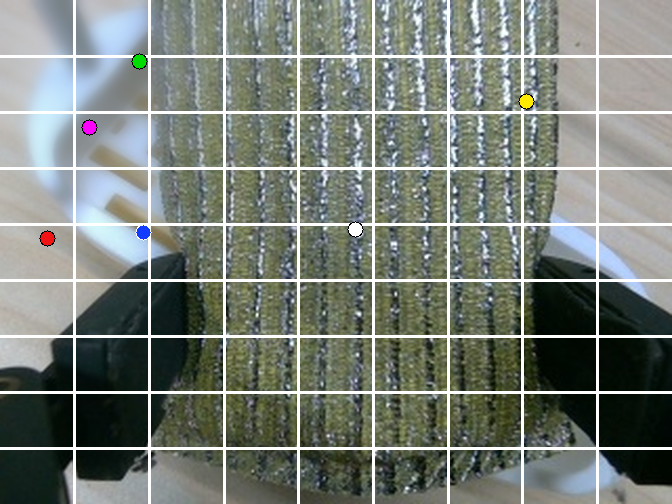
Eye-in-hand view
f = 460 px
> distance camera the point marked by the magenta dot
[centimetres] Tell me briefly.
I'd estimate 11.1cm.
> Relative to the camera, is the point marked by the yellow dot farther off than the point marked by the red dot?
No.
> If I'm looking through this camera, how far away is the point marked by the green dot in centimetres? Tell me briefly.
11.7cm, roughly.
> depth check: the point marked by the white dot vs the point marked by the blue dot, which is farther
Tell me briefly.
the point marked by the blue dot
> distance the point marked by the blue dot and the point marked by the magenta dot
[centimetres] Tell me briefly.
~3.0cm
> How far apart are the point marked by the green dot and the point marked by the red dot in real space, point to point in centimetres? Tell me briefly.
Roughly 5.3cm.
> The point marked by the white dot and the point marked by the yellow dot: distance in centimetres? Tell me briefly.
Roughly 3.9cm in a straight line.
